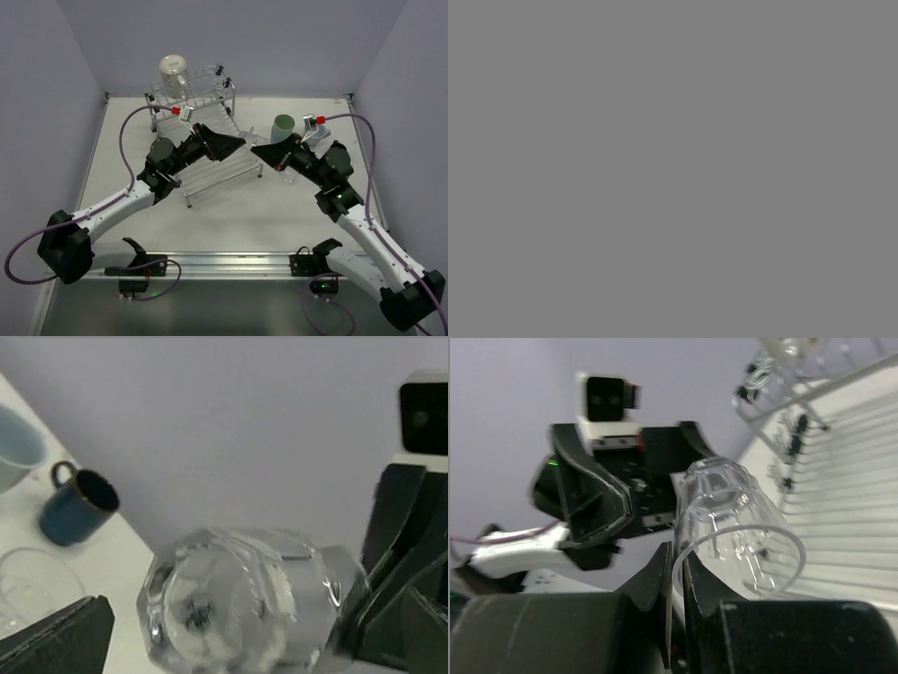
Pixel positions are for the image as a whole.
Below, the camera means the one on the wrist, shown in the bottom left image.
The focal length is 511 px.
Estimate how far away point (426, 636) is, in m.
0.122
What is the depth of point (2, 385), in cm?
68.6
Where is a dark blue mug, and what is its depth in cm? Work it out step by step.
Pixel: (77, 504)
Edge pixels: (71, 545), (90, 469)
Size in the image = √((90 - 71)² + (545 - 469)²) = 78 px
True size ≈ 9.0 cm
Distance = focal length × true size / size in the image = 511 × 9.0 / 78 = 59.0 cm
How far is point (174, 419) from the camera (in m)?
0.726
